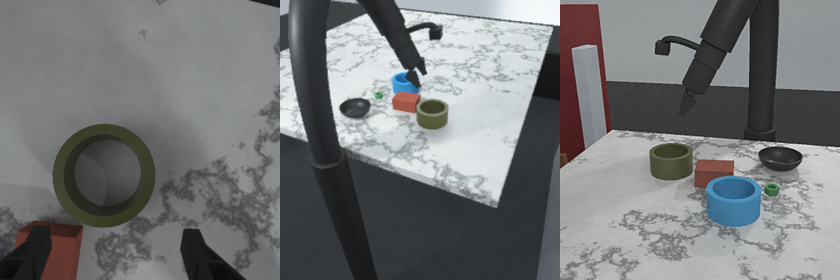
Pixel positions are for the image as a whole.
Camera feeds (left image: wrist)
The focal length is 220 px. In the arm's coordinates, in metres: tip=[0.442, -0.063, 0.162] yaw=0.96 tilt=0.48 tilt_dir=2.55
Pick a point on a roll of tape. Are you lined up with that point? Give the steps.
Roll of tape: pixel (72, 190)
Going straight down, the gripper lands at: (120, 197)
Offset right in the image ≈ -0.049 m
Offset up in the image ≈ 0.009 m
Image right, in the arm's axes = (cos(yaw), sin(yaw)) = (cos(0.96), sin(0.96)) = (0.574, 0.819)
Image up, in the arm's axes = (-sin(yaw), cos(yaw)) = (-0.819, 0.574)
Move = offset right × image right + offset up × image up = -0.049 × (0.574, 0.819) + 0.009 × (-0.819, 0.574) = (-0.035, -0.035) m
Target = tip + move = (0.442, -0.063) + (-0.035, -0.035) = (0.407, -0.098) m
Distance to move = √((-0.035)² + (-0.035)²) = 0.049 m
Lined up (within 0.02 m)? 0.049 ≥ 0.02, so no
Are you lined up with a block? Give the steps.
Block: pixel (61, 250)
Going straight down, the gripper lands at: (120, 197)
Offset right in the image ≈ -0.054 m
Offset up in the image ≈ -0.044 m
Image right, in the arm's axes = (cos(yaw), sin(yaw)) = (cos(0.96), sin(0.96)) = (0.574, 0.819)
Image up, in the arm's axes = (-sin(yaw), cos(yaw)) = (-0.819, 0.574)
Move = offset right × image right + offset up × image up = -0.054 × (0.574, 0.819) + (-0.044) × (-0.819, 0.574) = (0.005, -0.069) m
Target = tip + move = (0.442, -0.063) + (0.005, -0.069) = (0.447, -0.132) m
Distance to move = √(0.005² + (-0.069)²) = 0.069 m
Lined up (within 0.02 m)? 0.069 ≥ 0.02, so no
